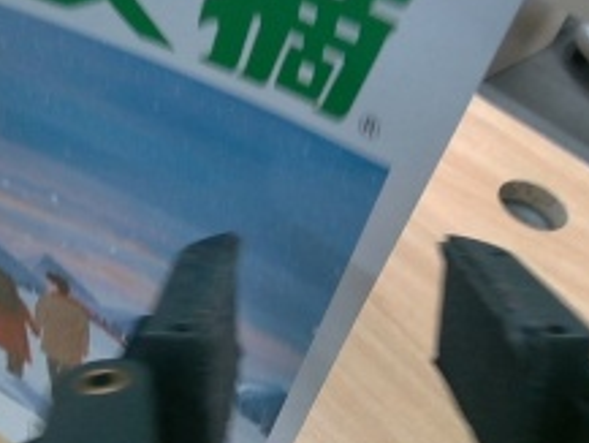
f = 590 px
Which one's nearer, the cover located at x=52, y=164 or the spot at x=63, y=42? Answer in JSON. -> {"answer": "spot at x=63, y=42"}
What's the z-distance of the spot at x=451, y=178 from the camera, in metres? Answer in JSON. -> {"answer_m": 0.413}
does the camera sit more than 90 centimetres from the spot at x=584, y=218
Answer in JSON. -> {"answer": false}
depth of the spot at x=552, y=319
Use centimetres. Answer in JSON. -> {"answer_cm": 7.5}
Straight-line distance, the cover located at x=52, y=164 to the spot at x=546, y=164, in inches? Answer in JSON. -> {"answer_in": 15.7}
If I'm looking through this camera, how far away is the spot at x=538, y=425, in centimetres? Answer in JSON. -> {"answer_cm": 7.3}
